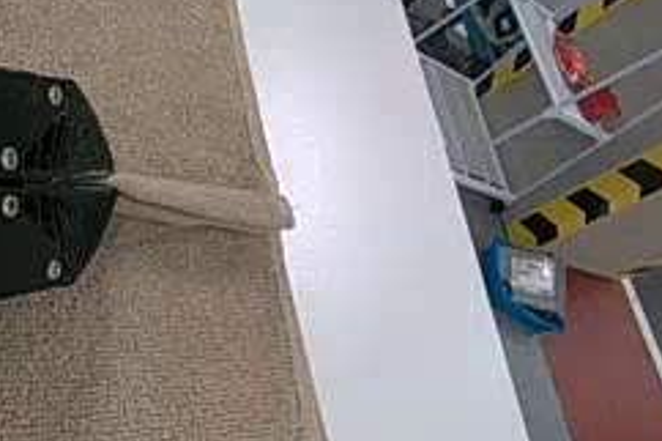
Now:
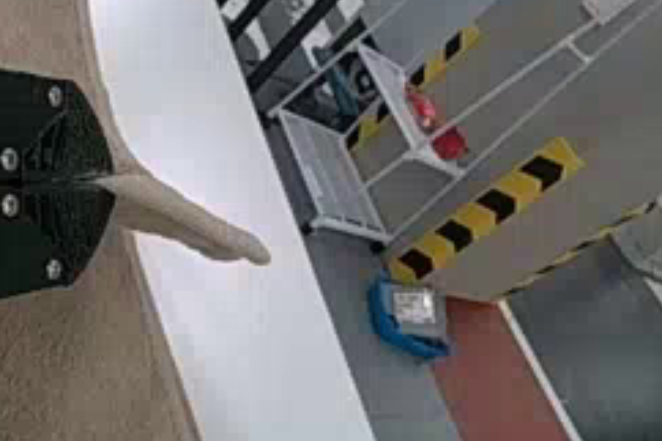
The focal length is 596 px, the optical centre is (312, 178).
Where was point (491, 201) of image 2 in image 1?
[637, 172]
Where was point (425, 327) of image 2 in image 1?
[541, 298]
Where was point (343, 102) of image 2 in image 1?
[477, 45]
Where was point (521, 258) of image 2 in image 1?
[660, 238]
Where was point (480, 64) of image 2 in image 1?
[647, 14]
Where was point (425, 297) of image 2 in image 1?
[545, 266]
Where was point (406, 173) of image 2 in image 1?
[543, 132]
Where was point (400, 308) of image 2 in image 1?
[516, 274]
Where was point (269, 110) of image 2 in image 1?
hidden
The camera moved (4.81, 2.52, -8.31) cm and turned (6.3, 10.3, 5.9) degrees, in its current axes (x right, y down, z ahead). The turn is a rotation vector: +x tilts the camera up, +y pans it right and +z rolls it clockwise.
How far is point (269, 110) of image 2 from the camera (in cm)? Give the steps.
Match in image 1: hidden, so can't triangulate
Depth by eye ≈ 238.7 cm
